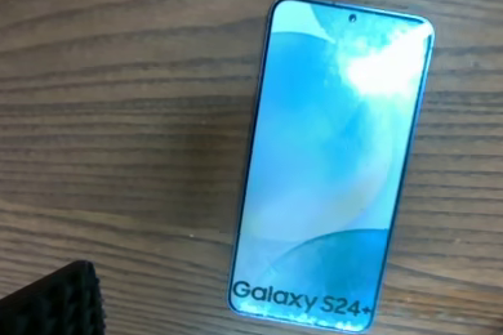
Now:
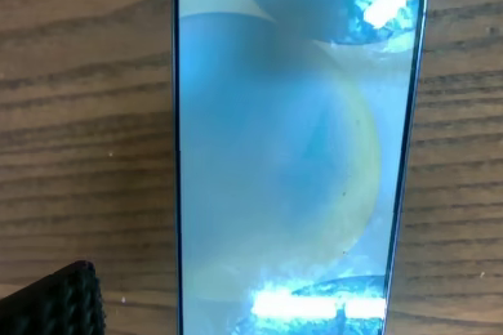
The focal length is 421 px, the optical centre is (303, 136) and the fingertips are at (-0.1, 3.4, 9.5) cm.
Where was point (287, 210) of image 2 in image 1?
[327, 174]
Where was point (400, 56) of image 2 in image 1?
[413, 75]
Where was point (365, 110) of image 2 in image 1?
[386, 109]
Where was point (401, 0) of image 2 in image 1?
[417, 39]
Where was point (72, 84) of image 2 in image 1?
[186, 71]
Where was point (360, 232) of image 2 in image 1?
[374, 195]
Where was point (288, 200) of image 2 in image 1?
[328, 167]
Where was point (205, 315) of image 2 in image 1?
[255, 249]
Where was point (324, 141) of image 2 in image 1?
[357, 128]
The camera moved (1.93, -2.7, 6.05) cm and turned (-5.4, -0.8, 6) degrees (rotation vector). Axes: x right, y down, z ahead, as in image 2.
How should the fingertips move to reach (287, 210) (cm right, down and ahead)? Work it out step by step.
Match in image 1: (327, 174)
Lens distortion: small
Without the rotation = (327, 174) rotated by (5.4, 0.8, -6) degrees = (335, 131)
Parallax in y = 131 - 210 = -79 px
Pixels from centre = 131 - 136 = -5 px
Depth = (focal length × move down - pixels from centre × move ahead) / parallax = (421 × (-2.7) - (-5) × 6.05) / (-79) = (-1136.7 - (-30.25)) / (-79) = -1106.45 / (-79) = 14.0 cm
Right of the camera = (x - centre x) × depth / focal length = (287 - 303) × 14.0 / 421 = -0.5 cm
Down from the camera = (y - centre y) × depth / focal length = (210 - 136) × 14.0 / 421 = 2.5 cm
From the fingertips = (right, down, depth) - fingertips = (-0.5, 2.5, 14.0) - (-0.1, 3.4, 9.5) = (-0.4, -0.9, 4.5) cm
Between the fingers? no
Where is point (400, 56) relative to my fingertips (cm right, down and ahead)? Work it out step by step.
Match in image 1: (413, 75)
Lens distortion: small
Without the rotation = (413, 75) rotated by (5.4, 0.8, -6) degrees = (412, 22)
Parallax in y = 22 - 56 = -34 px
Pixels from centre = 22 - 136 = -114 px
Depth = (focal length × move down - pixels from centre × move ahead) / parallax = (421 × (-2.7) - (-114) × 6.05) / (-34) = (-1136.7 - (-689.7)) / (-34) = -447 / (-34) = 13.1 cm
Right of the camera = (x - centre x) × depth / focal length = (400 - 303) × 13.1 / 421 = 3.0 cm
Down from the camera = (y - centre y) × depth / focal length = (56 - 136) × 13.1 / 421 = -2.5 cm
From the fingertips = (right, down, depth) - fingertips = (3.0, -2.5, 13.1) - (-0.1, 3.4, 9.5) = (3.1, -5.9, 3.6) cm
Between the fingers? no
